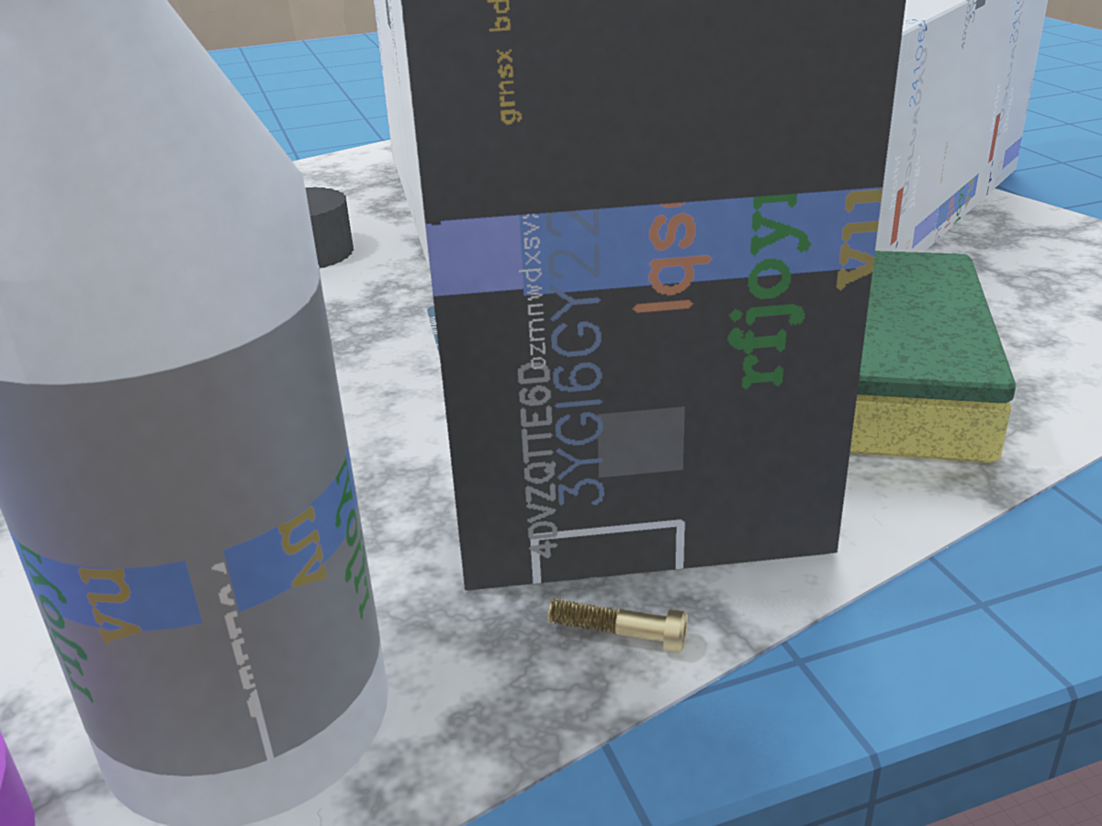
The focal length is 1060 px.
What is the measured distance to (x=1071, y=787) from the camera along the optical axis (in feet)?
3.85

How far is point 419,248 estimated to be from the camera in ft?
1.48

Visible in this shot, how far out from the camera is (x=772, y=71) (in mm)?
201

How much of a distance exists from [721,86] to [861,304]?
0.192 feet

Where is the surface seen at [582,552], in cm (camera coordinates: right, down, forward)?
(0.8, 3.4, 25.5)

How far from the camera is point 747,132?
20.6cm

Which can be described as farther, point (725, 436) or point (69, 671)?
point (725, 436)

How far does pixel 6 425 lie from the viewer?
0.16 metres

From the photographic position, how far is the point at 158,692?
0.18 metres

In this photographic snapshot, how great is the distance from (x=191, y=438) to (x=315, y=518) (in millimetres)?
31

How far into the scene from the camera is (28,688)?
0.775 ft

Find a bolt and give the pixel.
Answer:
(623, 622)

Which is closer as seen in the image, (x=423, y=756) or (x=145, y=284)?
(x=145, y=284)

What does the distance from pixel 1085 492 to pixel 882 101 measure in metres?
0.14

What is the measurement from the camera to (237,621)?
180 mm

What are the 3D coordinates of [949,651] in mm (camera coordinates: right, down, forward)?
(89, 53, 236)

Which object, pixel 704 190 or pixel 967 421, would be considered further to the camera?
pixel 967 421

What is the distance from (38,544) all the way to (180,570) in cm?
2.4
